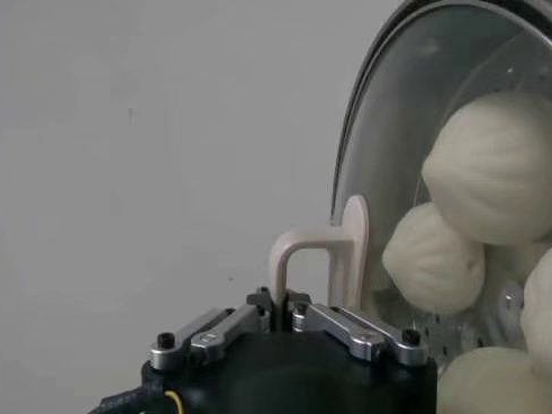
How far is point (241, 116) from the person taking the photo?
49.3 centimetres

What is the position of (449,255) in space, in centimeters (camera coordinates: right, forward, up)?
(10.5, 22.9, -3.0)

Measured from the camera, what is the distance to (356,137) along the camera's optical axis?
27.9 cm

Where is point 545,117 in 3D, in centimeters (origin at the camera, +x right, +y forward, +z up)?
(12.1, 17.1, 4.0)

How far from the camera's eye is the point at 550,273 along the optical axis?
0.135 metres

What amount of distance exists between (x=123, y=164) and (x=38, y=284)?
0.203m

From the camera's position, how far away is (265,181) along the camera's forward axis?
502 millimetres

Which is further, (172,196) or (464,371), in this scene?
(172,196)

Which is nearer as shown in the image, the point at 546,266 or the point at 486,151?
the point at 546,266

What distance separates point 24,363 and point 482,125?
1.993 ft

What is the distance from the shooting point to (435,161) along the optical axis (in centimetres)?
19.7

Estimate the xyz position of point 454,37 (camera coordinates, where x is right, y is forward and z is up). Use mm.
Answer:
(94, 200, 89)

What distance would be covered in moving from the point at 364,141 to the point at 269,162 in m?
0.233

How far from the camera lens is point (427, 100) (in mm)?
245

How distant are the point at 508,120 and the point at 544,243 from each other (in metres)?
0.068

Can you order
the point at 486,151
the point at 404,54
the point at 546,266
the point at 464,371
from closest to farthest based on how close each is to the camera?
the point at 546,266, the point at 486,151, the point at 464,371, the point at 404,54

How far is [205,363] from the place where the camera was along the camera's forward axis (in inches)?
5.98

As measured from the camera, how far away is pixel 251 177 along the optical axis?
0.500 meters

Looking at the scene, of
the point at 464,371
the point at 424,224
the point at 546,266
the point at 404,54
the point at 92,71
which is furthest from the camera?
the point at 92,71

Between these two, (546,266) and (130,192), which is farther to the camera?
(130,192)

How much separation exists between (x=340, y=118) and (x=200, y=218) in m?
0.231

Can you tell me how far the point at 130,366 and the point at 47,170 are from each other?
293mm

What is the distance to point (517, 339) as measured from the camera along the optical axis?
21.2cm
